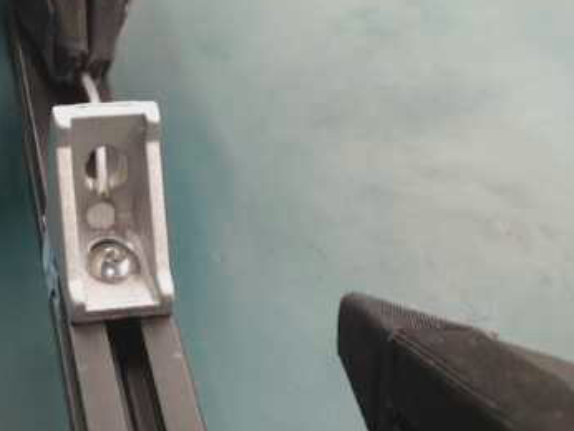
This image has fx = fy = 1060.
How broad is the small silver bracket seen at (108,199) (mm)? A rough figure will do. 21 mm
